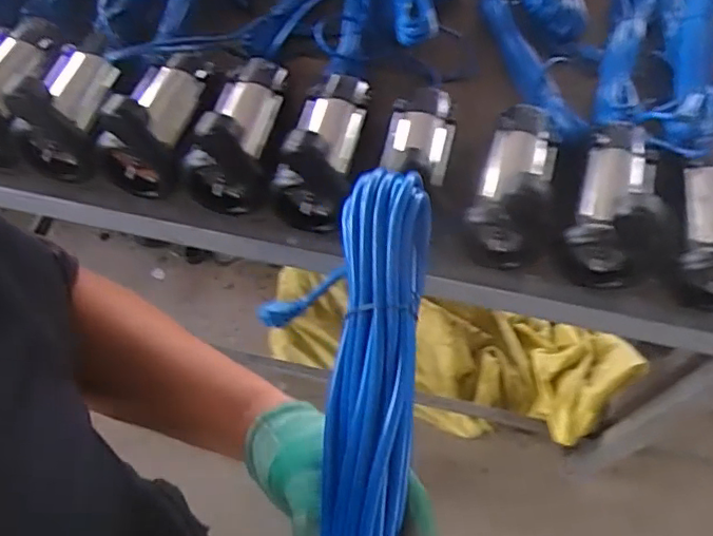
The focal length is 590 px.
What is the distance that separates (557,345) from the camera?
1.46 metres

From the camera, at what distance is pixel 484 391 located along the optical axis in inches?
55.92

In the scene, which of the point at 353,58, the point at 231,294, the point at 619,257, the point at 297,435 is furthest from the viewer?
the point at 231,294

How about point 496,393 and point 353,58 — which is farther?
point 496,393

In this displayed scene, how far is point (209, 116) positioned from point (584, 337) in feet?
3.49

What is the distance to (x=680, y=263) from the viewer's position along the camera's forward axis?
2.480 ft

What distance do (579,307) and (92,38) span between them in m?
0.82

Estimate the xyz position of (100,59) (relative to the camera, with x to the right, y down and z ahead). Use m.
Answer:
(-0.382, -0.311, 0.887)

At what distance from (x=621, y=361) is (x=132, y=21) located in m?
1.22

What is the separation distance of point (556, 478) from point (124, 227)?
3.656 ft

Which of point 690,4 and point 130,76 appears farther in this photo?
point 690,4

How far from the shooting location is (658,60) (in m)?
1.02

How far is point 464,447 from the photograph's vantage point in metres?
1.47

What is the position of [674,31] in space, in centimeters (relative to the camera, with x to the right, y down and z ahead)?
(54.4, -40.5, 101.6)

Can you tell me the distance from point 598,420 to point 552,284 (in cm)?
58.5

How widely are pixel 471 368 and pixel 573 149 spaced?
703 mm

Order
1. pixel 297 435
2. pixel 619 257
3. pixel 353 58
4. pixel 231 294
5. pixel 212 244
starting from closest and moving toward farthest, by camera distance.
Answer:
1. pixel 297 435
2. pixel 619 257
3. pixel 212 244
4. pixel 353 58
5. pixel 231 294

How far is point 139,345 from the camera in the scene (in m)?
0.43

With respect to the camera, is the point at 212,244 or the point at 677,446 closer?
the point at 212,244

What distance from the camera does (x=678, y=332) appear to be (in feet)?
2.66

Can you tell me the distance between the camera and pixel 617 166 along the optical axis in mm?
826

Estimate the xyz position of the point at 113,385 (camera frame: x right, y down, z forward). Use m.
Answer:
(-0.175, 0.085, 0.427)

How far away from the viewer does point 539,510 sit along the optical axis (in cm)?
138.0
